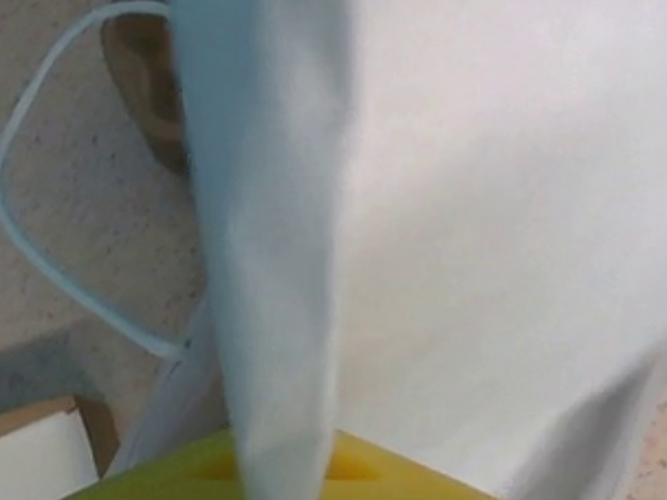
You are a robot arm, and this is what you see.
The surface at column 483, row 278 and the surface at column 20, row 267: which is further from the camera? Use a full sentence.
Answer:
Between the surface at column 483, row 278 and the surface at column 20, row 267, the object deeper in the scene is the surface at column 20, row 267.
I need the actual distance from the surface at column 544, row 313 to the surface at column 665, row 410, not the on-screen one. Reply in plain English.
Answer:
Straight-line distance, the surface at column 544, row 313 to the surface at column 665, row 410: 383mm.
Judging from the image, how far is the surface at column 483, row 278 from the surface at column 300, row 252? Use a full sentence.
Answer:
As the crow flies, the surface at column 483, row 278 to the surface at column 300, row 252 is 43mm.
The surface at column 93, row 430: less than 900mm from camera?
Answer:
yes
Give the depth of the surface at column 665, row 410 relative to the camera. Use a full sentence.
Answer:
Relative to the camera, the surface at column 665, row 410 sits at a depth of 464mm.
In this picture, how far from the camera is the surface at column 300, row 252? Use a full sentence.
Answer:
The photo places the surface at column 300, row 252 at a depth of 66mm.
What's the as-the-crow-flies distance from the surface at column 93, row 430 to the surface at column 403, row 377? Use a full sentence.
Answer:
The direct distance between the surface at column 93, row 430 and the surface at column 403, row 377 works out to 392mm.
